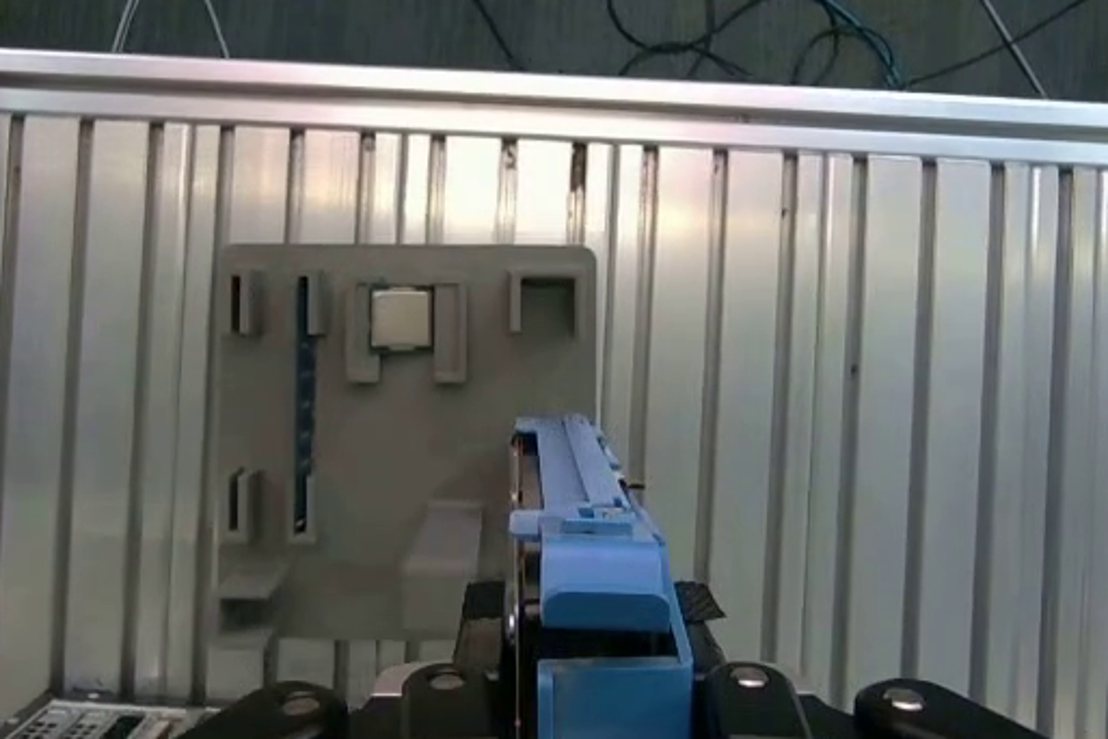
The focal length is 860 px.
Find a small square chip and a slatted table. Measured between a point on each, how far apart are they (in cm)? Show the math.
Small square chip: pixel (404, 318), depth ≈ 46.6 cm
Slatted table: pixel (877, 372), depth ≈ 48.5 cm
Gap across the image ≈ 26.7 cm
Depth gap = 48.5 - 46.6 = 1.9 cm
Straight-line distance = √(gap across the image² + depth gap²) = √(26.7² + 1.9²) = 26.8 cm
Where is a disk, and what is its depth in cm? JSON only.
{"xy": [586, 545], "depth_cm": 13.3}
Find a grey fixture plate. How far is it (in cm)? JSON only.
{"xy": [340, 415], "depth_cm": 47.3}
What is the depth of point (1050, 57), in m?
1.349
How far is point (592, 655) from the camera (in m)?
0.123
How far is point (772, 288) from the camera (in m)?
0.486
